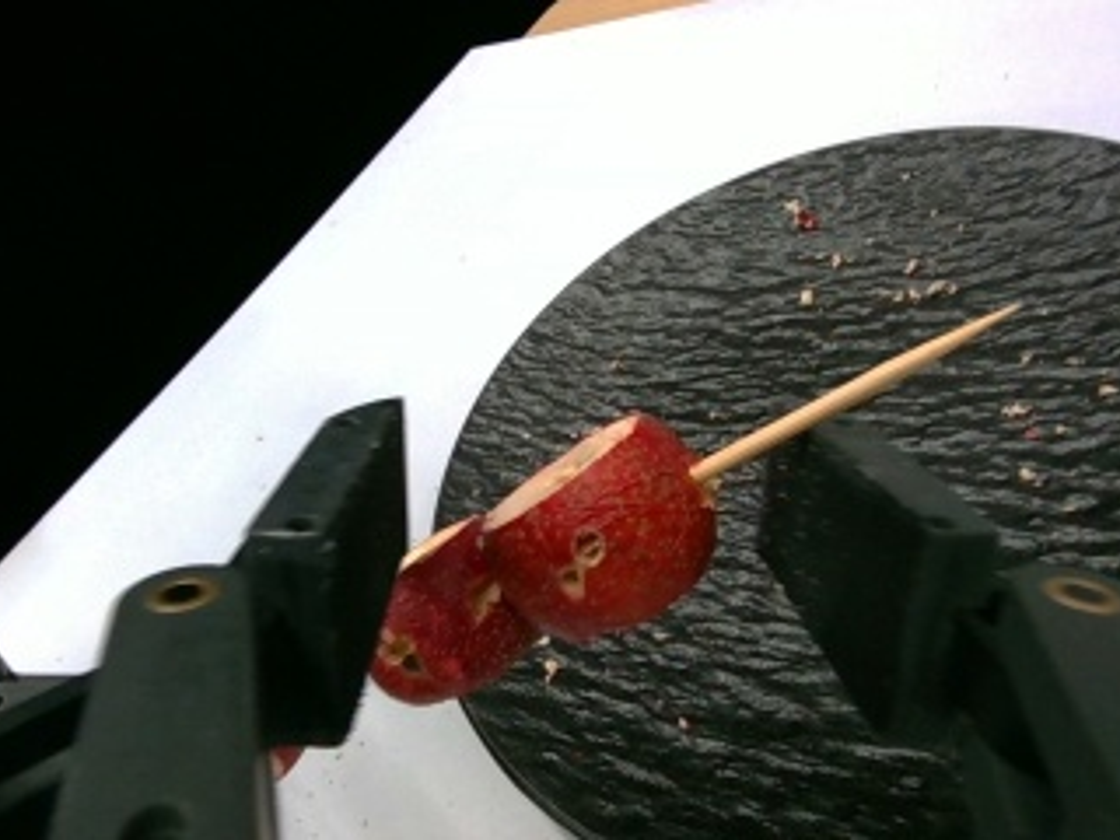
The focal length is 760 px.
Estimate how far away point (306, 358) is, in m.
0.409
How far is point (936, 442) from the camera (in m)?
0.174
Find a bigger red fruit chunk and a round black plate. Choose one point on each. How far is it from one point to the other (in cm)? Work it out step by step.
Bigger red fruit chunk: at (596, 537), depth ~ 8.5 cm
Round black plate: at (1086, 421), depth ~ 15.6 cm
Offset across the image ~ 10.9 cm
Depth offset = 15.6 - 8.5 = 7.1 cm
Distance = sqrt(offset across the image**2 + depth offset**2) = sqrt(10.9**2 + 7.1**2) = 13.0 cm
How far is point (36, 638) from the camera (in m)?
0.388
